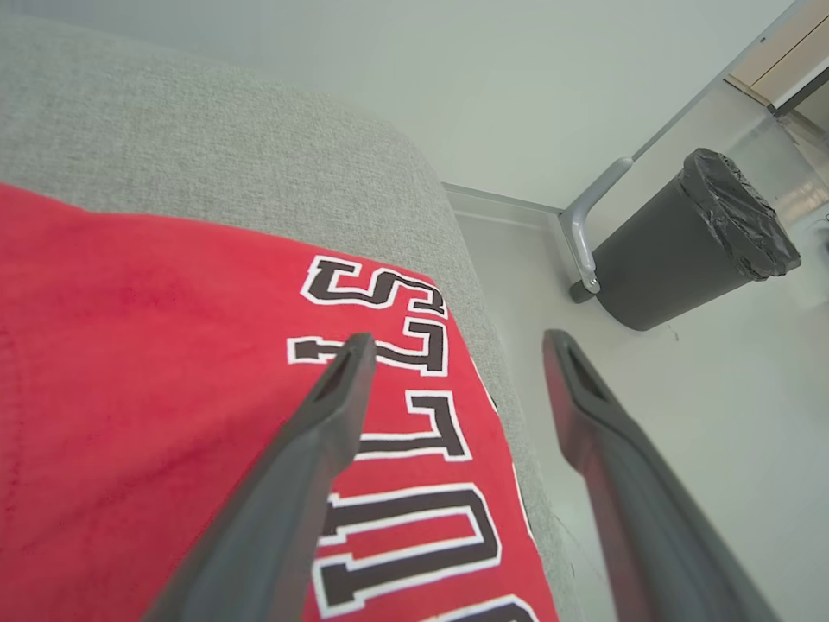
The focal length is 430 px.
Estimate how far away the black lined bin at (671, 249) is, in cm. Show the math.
Physical span ≈ 34.8 cm
Edge pixels: (600, 289), (763, 198)
Span in pixels = √((763 − 600)² + (289 − 198)²) = 187 px
Distance = focal length × physical span ÷ span in pixels = 430 × 34.8 ÷ 187 = 80.0 cm
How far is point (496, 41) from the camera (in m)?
0.55
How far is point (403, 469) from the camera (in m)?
0.13
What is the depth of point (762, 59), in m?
2.56
